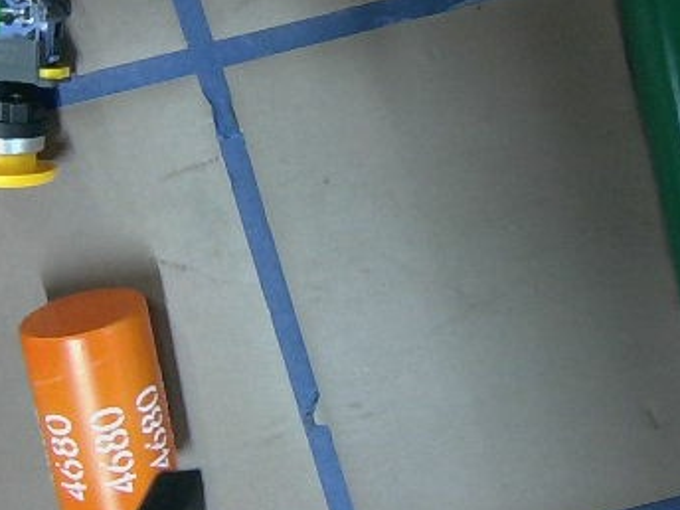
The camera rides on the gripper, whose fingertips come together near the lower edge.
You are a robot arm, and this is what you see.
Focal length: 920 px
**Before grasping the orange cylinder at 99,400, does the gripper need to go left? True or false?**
true

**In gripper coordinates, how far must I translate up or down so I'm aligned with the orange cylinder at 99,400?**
The gripper should go 1.9 inches down.

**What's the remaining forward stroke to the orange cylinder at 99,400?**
6.5 inches in the pointing direction.

